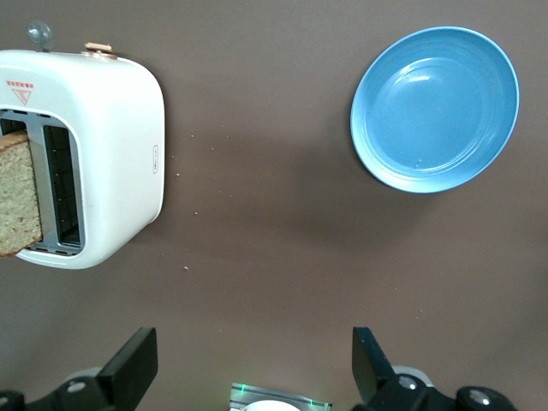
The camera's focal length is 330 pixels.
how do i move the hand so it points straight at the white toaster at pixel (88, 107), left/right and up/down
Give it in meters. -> 0.162 to the left, then 0.143 up
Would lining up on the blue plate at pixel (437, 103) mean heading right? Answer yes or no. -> yes
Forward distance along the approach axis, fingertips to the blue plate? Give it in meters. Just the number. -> 0.271
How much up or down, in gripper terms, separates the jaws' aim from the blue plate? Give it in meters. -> 0.174 up
